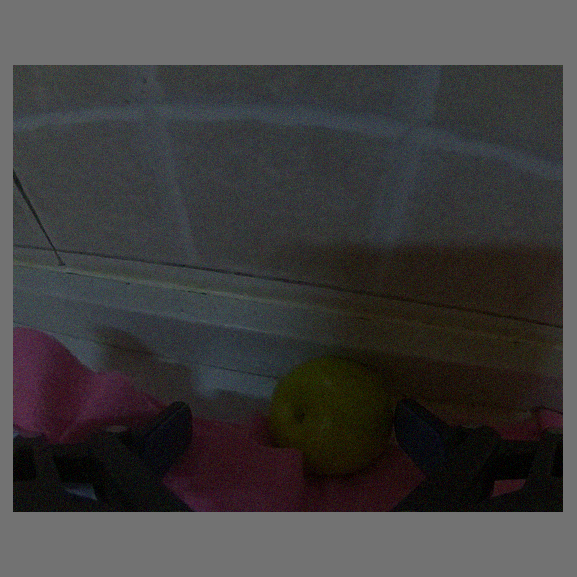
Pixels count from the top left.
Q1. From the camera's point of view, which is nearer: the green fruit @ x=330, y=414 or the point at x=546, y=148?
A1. The point at x=546, y=148

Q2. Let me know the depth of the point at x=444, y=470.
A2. Around 0.073 m

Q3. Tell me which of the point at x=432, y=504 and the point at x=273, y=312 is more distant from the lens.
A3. The point at x=273, y=312

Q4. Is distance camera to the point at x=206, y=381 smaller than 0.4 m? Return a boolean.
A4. True

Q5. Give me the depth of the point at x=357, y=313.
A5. Around 0.150 m

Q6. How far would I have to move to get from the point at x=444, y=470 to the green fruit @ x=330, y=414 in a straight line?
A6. Around 0.063 m

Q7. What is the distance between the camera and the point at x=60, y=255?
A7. Around 0.162 m

